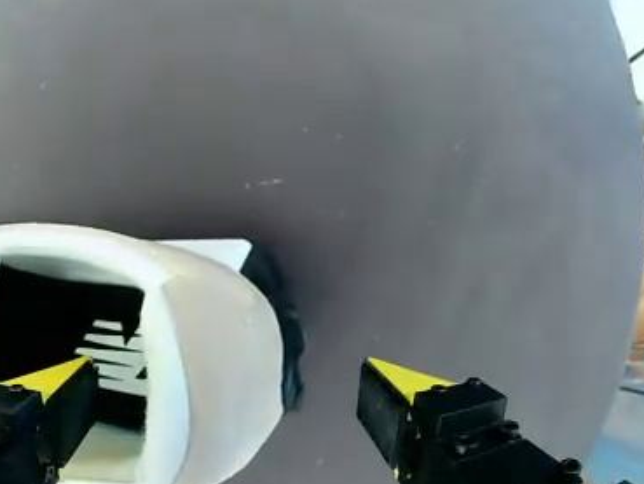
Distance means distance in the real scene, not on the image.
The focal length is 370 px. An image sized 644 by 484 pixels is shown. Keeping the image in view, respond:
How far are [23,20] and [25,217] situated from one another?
15.7 centimetres

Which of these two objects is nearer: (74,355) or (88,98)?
(74,355)

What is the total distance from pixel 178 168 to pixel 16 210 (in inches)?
3.96

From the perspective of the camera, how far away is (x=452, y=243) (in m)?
0.20

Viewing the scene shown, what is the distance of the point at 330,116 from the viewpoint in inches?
7.75

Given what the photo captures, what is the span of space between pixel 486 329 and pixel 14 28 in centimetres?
37.5

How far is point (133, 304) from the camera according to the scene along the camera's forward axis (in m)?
0.13

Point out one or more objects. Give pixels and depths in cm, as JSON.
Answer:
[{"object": "insole", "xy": [84, 311], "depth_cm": 12.2}]

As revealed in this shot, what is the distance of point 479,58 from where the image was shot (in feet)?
0.74

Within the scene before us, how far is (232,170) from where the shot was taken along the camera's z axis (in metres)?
0.18

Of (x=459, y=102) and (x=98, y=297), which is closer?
(x=98, y=297)

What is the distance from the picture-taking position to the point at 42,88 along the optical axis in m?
0.16

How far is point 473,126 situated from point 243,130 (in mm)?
145

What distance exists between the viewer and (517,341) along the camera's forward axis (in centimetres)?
20.7

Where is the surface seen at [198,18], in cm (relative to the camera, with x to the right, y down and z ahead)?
(-6.9, -13.9, 18.9)

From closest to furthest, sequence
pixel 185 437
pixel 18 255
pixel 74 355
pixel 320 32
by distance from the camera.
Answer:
pixel 185 437 → pixel 18 255 → pixel 74 355 → pixel 320 32

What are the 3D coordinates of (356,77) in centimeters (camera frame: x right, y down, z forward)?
(2.4, -9.5, 20.4)

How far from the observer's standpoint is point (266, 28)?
197 millimetres
